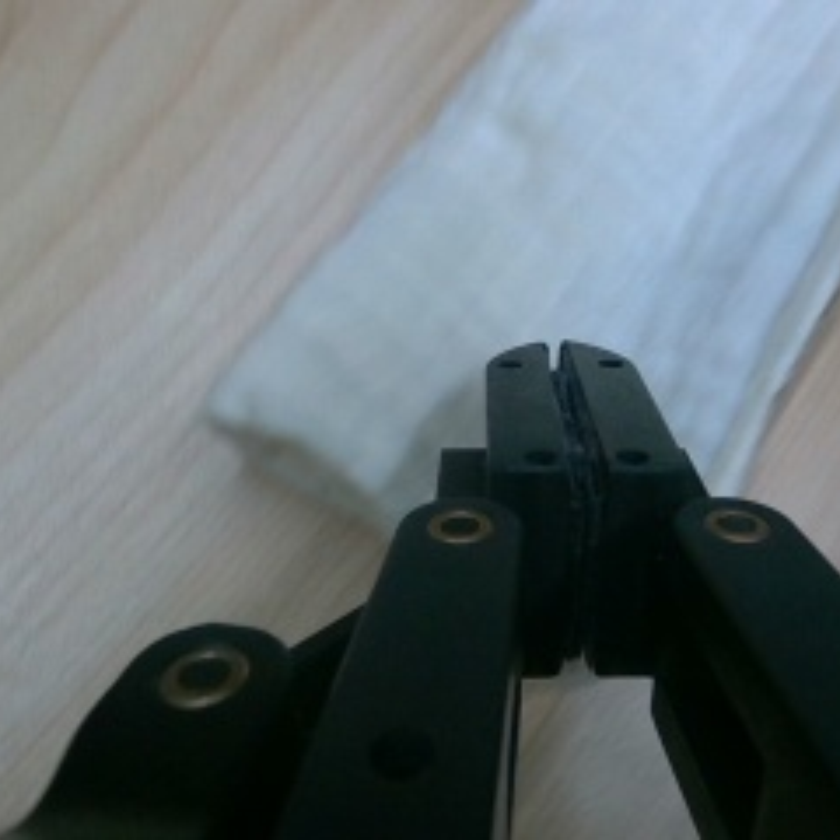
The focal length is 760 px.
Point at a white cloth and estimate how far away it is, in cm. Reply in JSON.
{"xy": [621, 204], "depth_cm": 14.0}
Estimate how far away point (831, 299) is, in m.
0.139
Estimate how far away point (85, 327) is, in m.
0.121
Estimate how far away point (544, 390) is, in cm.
9.7
